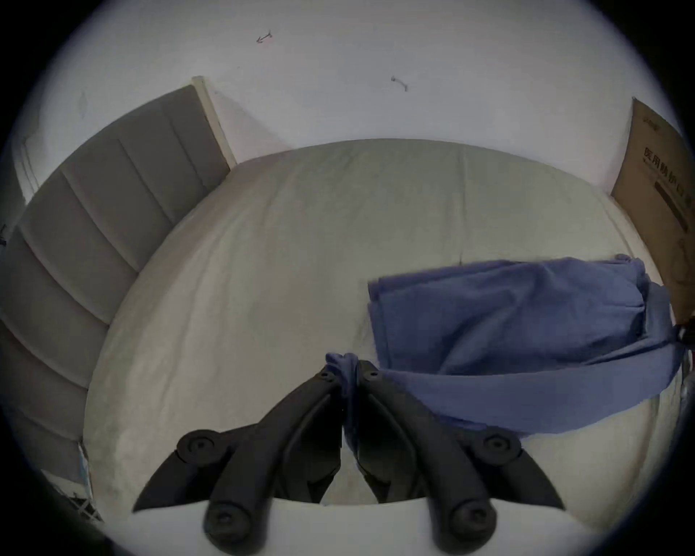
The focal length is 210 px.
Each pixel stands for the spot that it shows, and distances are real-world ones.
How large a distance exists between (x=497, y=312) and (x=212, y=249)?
39.3 centimetres

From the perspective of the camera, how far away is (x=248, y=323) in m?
0.196

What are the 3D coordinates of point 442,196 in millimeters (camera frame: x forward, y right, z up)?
(284, 148, 130)

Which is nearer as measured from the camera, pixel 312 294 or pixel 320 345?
pixel 320 345

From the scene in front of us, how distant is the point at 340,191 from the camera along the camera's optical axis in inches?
12.75

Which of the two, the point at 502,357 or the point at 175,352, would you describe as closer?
the point at 502,357

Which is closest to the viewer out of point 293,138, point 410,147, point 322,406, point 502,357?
point 322,406

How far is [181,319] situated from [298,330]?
174 mm

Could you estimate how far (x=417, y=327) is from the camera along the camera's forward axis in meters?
0.166

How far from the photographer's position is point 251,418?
137mm

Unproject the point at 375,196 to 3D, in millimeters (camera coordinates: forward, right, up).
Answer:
(302, 43, 129)

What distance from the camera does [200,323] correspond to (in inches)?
7.98

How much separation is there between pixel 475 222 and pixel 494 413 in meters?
0.232

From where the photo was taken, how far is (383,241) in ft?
0.782

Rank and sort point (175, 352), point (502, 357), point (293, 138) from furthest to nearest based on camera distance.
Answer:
1. point (293, 138)
2. point (175, 352)
3. point (502, 357)

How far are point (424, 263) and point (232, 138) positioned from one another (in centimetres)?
75.6

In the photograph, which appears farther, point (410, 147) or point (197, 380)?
point (410, 147)

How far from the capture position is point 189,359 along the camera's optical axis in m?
0.176

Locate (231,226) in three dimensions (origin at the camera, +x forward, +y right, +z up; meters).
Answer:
(0.317, -0.203, 0.091)

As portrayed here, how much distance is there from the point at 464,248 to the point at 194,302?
0.347 meters

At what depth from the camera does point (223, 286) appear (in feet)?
0.764

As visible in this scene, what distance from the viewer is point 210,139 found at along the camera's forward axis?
468 millimetres

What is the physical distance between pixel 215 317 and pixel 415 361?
21.5cm
